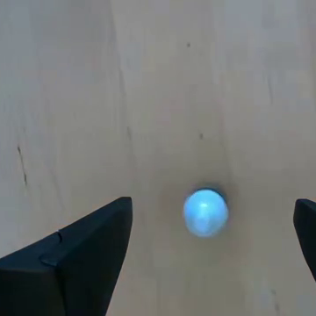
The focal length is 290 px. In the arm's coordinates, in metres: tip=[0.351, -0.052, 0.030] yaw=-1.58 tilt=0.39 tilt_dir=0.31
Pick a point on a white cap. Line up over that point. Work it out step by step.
White cap: pixel (205, 213)
Where the gripper would land: (212, 210)
Offset right in the image ≈ -0.003 m
Offset up in the image ≈ -0.001 m
Image right, in the arm's axes = (cos(yaw), sin(yaw)) = (cos(-1.58), sin(-1.58)) = (-0.009, -1.000)
Image up, in the arm's axes = (-sin(yaw), cos(yaw)) = (1.000, -0.009)
Move = offset right × image right + offset up × image up = -0.003 × (-0.009, -1.000) + (-0.001) × (1.000, -0.009) = (-0.001, 0.003) m
Goal = tip + move = (0.351, -0.052) + (-0.001, 0.003) = (0.350, -0.049) m
Length of the move = √((-0.001)² + 0.003²) = 0.003 m
Lined up already (within 0.02 m)? 0.003 < 0.02, so yes
